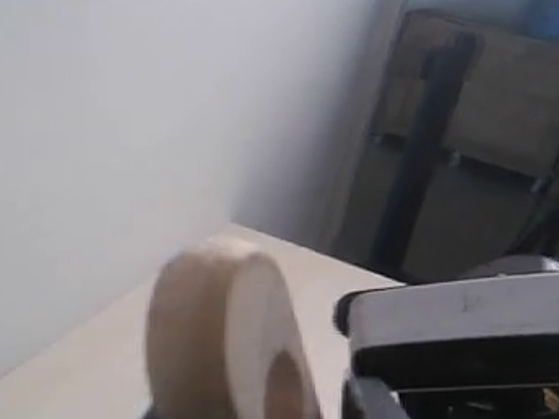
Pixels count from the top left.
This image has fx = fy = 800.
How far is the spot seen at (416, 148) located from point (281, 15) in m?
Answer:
1.23m.
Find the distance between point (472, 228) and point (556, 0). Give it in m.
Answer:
0.92m.
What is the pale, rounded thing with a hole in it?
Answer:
A wooden piece, perhaps a block or toy
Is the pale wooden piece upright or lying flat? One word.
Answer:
Upright
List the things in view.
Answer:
Wooden piece with a hole, white and black device, pale tabletop, white wall, dark post
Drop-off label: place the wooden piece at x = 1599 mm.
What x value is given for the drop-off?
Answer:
The drop-off x value is 1599 mm.
